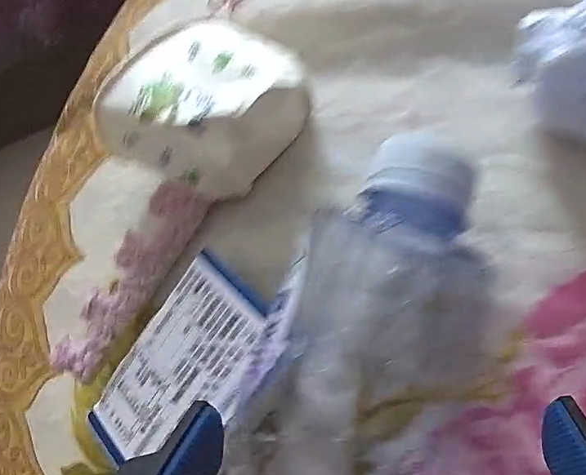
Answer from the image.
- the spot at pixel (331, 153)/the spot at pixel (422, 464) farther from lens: spot at pixel (331, 153)
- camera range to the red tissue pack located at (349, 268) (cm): Not in view.
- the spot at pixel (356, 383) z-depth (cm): 16.2
